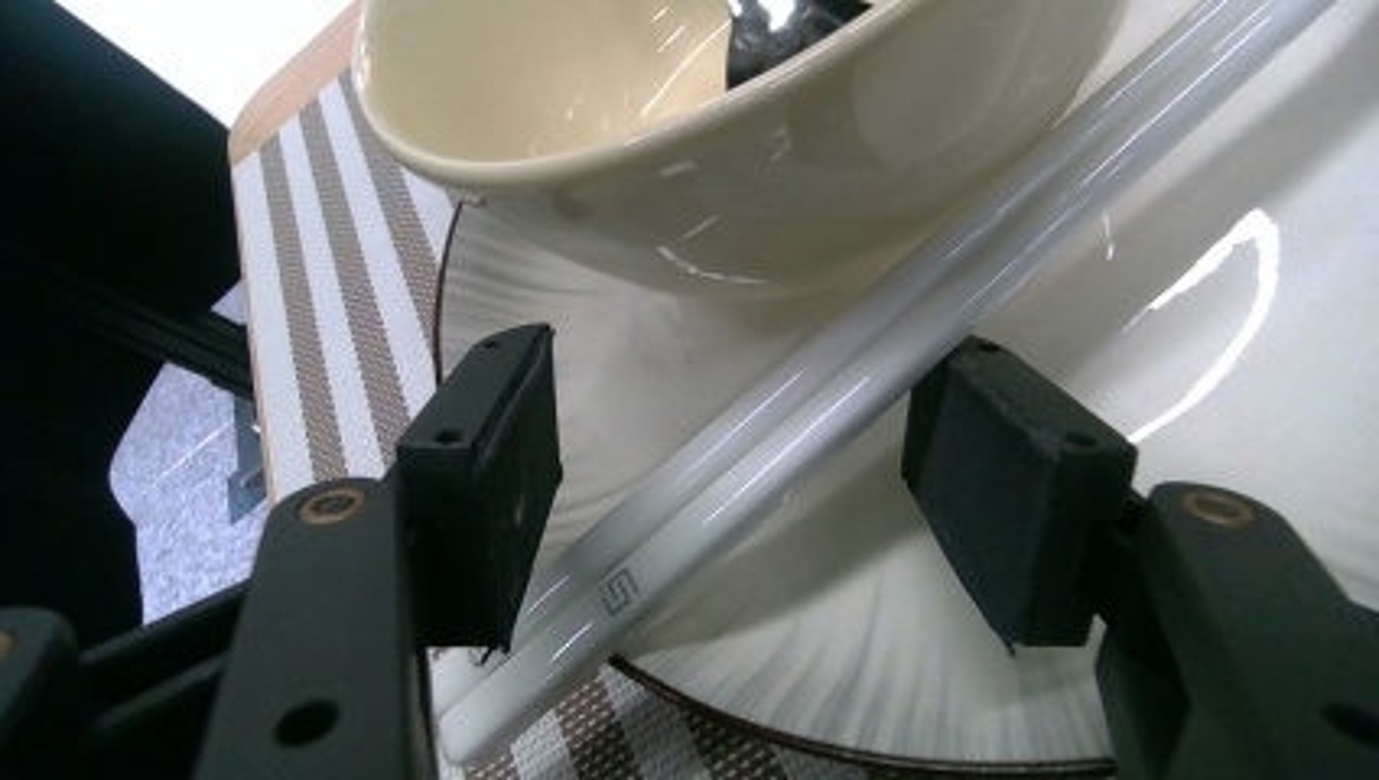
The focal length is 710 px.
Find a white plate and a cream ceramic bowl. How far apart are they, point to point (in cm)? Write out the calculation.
White plate: at (1198, 320), depth ≈ 10.3 cm
Cream ceramic bowl: at (762, 186), depth ≈ 7.5 cm
Offset in the image plane ≈ 6.8 cm
Depth offset = 10.3 - 7.5 = 2.8 cm
Straight-line distance = √(offset in the image plane² + depth offset²) = √(6.8² + 2.8²) = 7.4 cm
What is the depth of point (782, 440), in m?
0.080
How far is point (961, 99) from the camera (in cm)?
7.2
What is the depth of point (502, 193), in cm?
8.0
